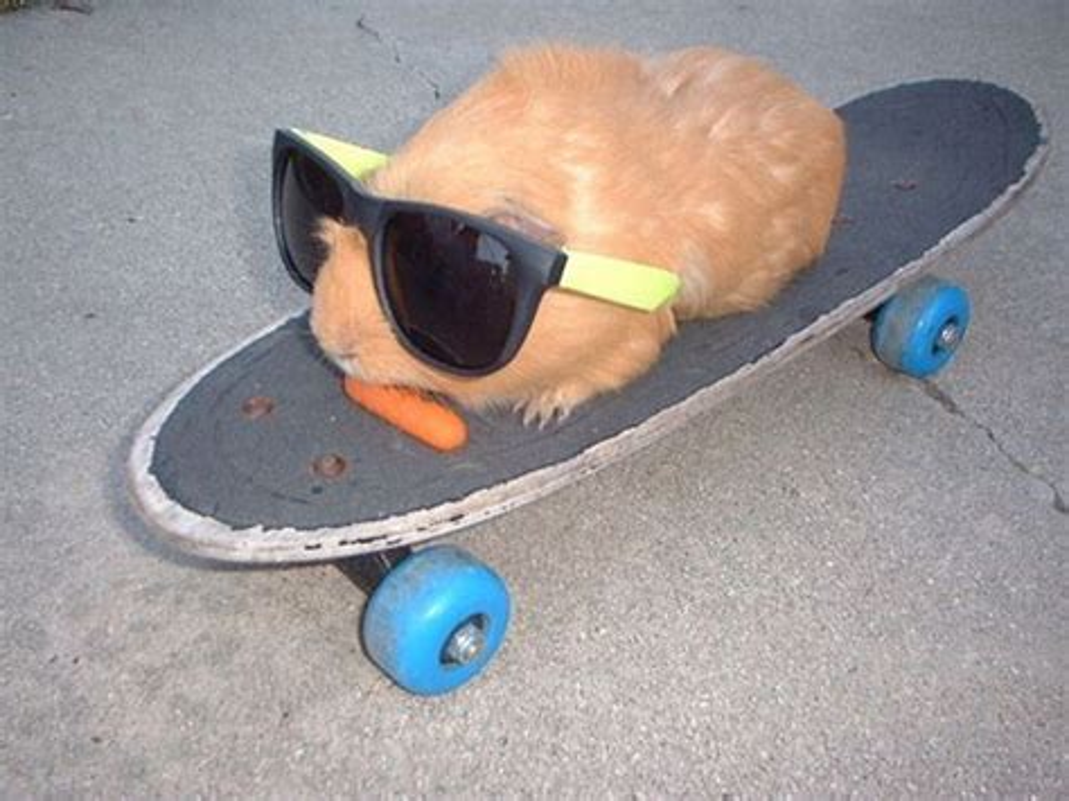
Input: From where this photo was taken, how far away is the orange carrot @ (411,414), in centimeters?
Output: I'd estimate 66.4 centimeters.
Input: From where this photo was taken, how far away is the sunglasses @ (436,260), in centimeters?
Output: I'd estimate 60.4 centimeters.
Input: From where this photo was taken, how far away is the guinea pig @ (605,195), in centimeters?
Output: I'd estimate 63.0 centimeters.
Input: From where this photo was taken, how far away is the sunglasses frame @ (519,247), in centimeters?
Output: I'd estimate 58.7 centimeters.
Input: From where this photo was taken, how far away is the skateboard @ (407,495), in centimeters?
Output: I'd estimate 63.2 centimeters.
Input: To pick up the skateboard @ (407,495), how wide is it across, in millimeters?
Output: About 142 millimeters, judging by the image.
